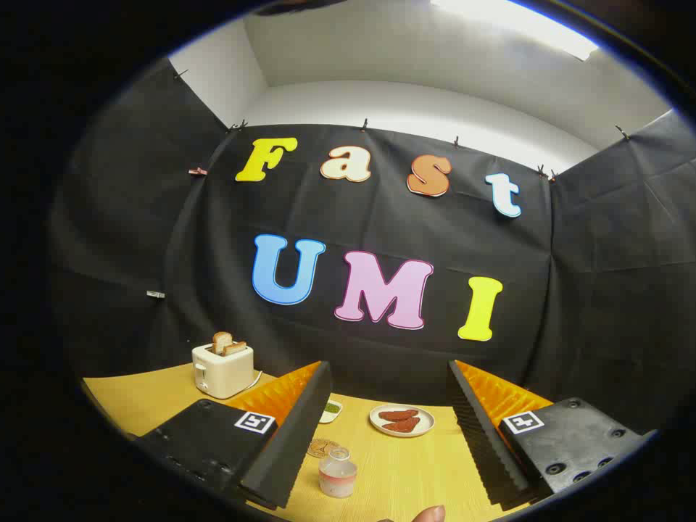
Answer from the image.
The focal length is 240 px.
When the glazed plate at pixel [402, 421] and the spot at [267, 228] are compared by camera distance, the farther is the spot at [267, 228].
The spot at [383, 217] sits 93 cm from the camera.
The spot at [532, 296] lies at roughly 77 cm from the camera.
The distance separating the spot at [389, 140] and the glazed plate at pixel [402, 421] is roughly 133 cm.
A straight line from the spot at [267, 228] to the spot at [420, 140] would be 89 cm long.
